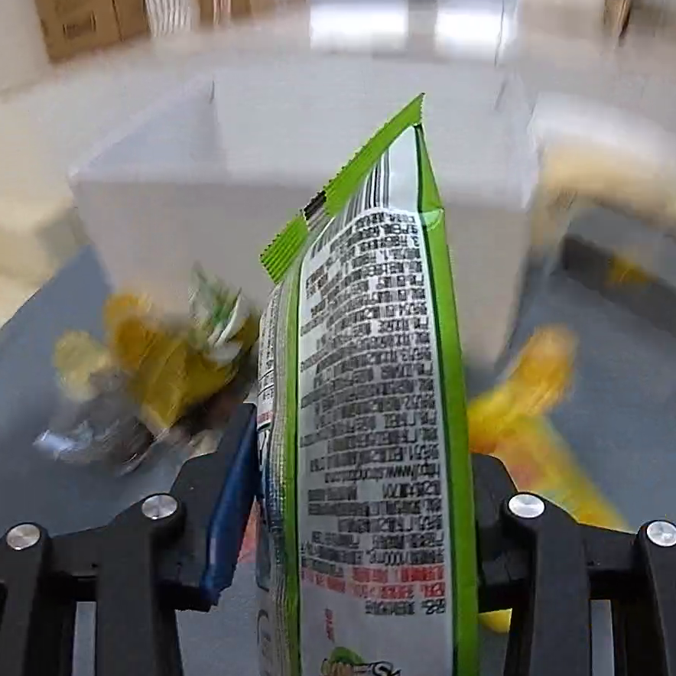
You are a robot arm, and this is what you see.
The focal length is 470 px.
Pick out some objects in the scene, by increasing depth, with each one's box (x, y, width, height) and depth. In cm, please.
- yellow snack bag: [467, 327, 159, 305], 23.7 cm
- white box: [71, 56, 466, 308], 24.5 cm
- yellow snack bag: [104, 294, 154, 140], 24.7 cm

